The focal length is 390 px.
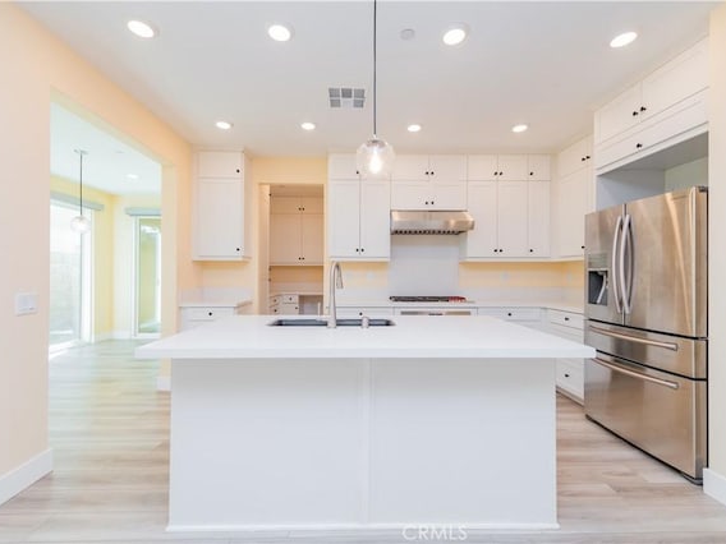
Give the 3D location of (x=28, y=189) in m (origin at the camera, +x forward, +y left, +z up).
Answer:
(2.16, 1.91, 0.47)

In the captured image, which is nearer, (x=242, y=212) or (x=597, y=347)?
(x=597, y=347)

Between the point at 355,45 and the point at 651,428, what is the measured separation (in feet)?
10.2

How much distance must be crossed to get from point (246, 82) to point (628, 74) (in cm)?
277

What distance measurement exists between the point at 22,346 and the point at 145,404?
170 cm

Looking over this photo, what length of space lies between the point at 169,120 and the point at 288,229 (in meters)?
2.84

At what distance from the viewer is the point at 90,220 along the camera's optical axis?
21.0ft

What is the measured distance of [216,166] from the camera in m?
4.38

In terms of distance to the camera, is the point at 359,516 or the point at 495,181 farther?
the point at 495,181

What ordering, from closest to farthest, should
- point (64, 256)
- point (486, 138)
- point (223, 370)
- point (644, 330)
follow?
point (223, 370)
point (644, 330)
point (486, 138)
point (64, 256)

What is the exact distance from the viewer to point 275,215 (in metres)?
6.31

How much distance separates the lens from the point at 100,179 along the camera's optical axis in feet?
18.9

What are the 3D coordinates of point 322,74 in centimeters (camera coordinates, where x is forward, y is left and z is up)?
(277, 29, 143)

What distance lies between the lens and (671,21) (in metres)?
2.22

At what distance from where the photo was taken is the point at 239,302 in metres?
4.35

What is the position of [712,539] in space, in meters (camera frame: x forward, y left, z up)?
(1.79, -1.60, -1.23)

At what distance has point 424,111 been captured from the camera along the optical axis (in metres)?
3.39

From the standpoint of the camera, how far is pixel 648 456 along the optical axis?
260cm

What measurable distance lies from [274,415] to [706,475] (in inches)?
94.6

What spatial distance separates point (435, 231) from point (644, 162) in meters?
2.09

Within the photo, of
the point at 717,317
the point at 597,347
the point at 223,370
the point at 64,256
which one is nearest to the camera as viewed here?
the point at 223,370

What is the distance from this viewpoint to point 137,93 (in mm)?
3075

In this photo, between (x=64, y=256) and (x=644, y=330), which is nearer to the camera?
(x=644, y=330)
